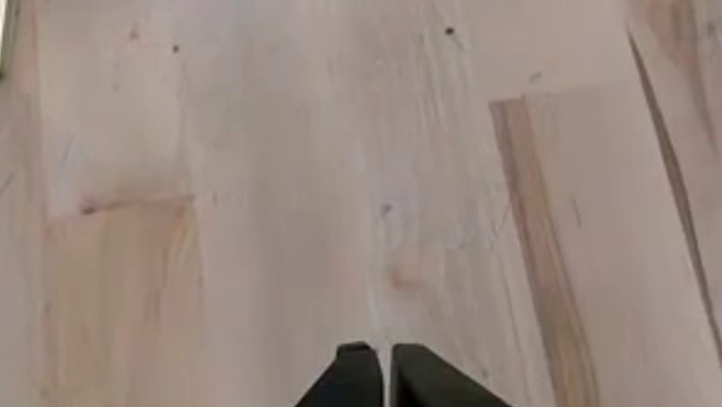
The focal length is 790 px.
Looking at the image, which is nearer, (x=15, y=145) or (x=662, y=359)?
(x=662, y=359)

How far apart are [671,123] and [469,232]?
0.214ft

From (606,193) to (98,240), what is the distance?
0.143m

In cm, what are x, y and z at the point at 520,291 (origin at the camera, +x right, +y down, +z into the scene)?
(4.2, 2.4, 21.4)

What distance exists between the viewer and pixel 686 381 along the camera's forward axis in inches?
8.09

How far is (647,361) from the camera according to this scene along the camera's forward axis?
207mm

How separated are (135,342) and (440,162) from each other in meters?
0.099

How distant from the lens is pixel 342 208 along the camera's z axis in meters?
0.224

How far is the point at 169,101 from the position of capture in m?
0.236

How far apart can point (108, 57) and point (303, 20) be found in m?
0.060

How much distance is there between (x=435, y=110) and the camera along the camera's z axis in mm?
231

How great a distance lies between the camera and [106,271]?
22.0 cm

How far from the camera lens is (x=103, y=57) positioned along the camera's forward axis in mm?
241

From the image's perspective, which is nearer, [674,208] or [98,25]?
[674,208]

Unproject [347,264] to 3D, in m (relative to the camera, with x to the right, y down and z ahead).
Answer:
(-0.004, 0.017, 0.218)

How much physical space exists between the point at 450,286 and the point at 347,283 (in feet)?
0.091

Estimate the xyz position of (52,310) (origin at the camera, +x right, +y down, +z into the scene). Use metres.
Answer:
(-0.087, 0.030, 0.218)

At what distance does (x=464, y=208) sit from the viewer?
0.729 ft

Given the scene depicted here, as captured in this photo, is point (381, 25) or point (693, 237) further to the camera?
point (381, 25)

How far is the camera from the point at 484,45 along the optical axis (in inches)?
9.35
